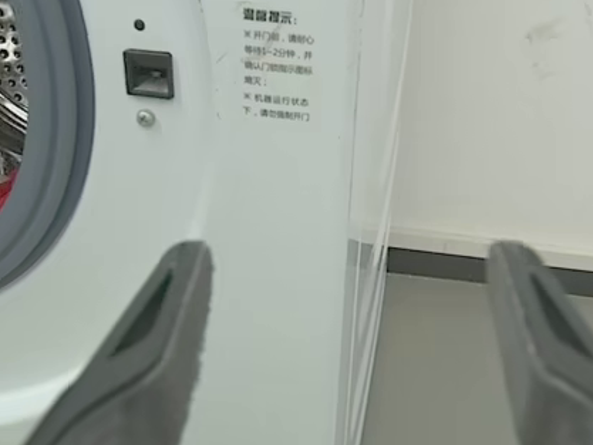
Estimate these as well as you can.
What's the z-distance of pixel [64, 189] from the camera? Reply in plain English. Relative to the camera, pixel [64, 189] sits at a depth of 37.8cm.
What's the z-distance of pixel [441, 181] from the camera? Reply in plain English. Relative to the camera, pixel [441, 181] sits at a depth of 97.7cm.
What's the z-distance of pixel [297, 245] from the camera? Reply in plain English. Relative to the camera, pixel [297, 245] sits at a depth of 34.0cm.
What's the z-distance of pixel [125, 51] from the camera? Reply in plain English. Relative to the camera, pixel [125, 51] sits at a depth of 32.9cm.
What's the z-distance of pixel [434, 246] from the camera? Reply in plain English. Relative to the camera, pixel [434, 246] sits at a depth of 102.5cm.
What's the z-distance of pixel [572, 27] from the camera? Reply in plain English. Relative to the camera, pixel [572, 27] sits at a depth of 83.5cm.
